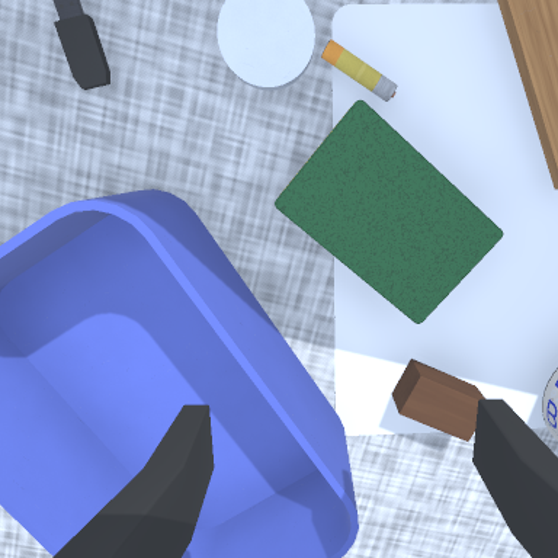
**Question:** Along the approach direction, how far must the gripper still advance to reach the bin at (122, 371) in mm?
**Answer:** 146 millimeters

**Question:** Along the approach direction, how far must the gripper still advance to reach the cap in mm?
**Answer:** 139 millimeters

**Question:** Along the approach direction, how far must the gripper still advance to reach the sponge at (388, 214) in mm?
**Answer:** 115 millimeters

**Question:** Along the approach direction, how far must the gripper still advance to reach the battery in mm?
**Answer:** 141 millimeters

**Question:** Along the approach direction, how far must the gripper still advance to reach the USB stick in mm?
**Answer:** 143 millimeters

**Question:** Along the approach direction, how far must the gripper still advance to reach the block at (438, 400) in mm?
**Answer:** 127 millimeters

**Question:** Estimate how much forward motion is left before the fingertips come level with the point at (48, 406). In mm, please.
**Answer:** 132 millimeters

